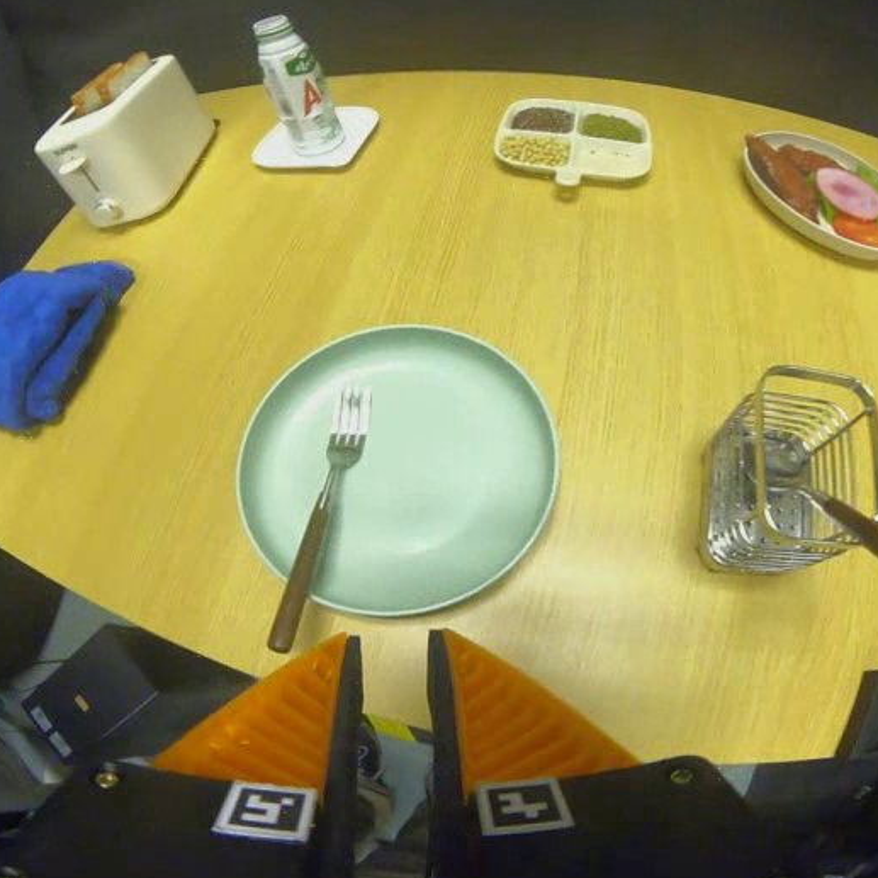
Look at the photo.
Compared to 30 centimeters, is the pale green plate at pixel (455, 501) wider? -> No
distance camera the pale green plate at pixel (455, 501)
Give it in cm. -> 34.1 centimeters
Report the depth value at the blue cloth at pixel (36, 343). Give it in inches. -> 16.6 inches
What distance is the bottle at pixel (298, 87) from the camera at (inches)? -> 18.8 inches
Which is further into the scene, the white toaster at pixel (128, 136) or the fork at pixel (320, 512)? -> The white toaster
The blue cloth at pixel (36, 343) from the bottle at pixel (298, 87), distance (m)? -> 0.393 meters
